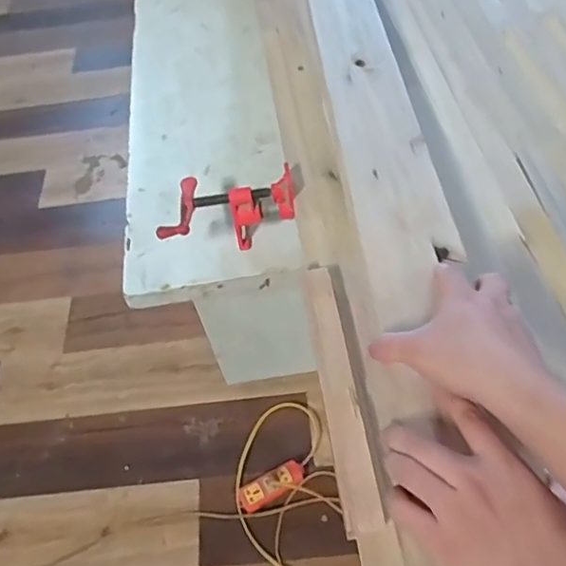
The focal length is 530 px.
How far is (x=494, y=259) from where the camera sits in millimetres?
606

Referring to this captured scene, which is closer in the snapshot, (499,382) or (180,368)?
(499,382)

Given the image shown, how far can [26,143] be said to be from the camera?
1926mm

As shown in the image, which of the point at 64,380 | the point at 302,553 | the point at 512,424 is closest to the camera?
the point at 512,424

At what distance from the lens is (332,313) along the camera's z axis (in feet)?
1.843

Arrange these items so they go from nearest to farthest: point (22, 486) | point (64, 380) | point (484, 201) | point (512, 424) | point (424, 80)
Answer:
1. point (512, 424)
2. point (484, 201)
3. point (424, 80)
4. point (22, 486)
5. point (64, 380)

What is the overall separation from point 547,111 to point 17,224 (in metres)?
1.631

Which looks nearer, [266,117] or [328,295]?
[328,295]

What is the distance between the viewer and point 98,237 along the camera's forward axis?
178.9cm

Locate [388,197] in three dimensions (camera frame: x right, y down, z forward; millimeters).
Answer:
(104, -85, 524)

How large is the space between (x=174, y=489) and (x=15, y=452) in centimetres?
43.8

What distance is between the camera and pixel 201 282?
74.1 cm

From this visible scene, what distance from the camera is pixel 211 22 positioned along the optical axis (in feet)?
3.454

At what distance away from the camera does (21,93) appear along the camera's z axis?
218.5 centimetres

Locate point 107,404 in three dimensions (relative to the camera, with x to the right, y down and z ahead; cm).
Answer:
(-46.7, 32.2, 141.5)

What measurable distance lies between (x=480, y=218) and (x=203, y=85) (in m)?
0.567

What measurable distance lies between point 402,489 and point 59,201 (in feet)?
5.704

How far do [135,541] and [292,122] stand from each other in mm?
1022

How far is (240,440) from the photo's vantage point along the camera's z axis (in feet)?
4.351

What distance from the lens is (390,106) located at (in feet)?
1.984

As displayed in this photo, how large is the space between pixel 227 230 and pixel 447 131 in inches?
13.35

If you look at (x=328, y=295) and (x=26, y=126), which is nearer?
(x=328, y=295)

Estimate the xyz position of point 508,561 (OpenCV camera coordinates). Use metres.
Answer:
(0.128, 0.158, 0.304)
